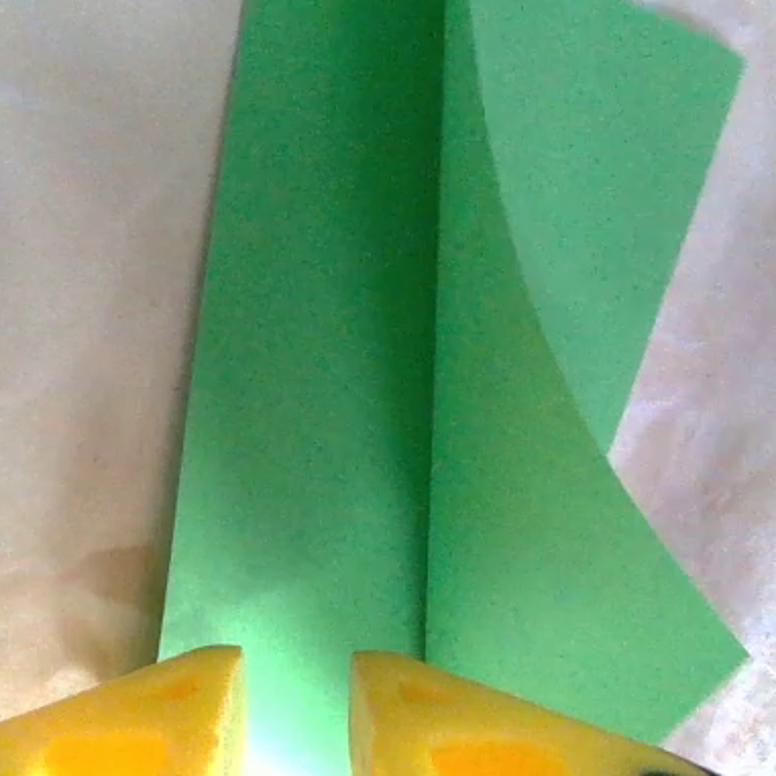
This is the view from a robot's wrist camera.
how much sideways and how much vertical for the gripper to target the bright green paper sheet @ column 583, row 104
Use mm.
right: 40 mm, up: 60 mm
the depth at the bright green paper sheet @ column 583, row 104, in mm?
roughly 112 mm
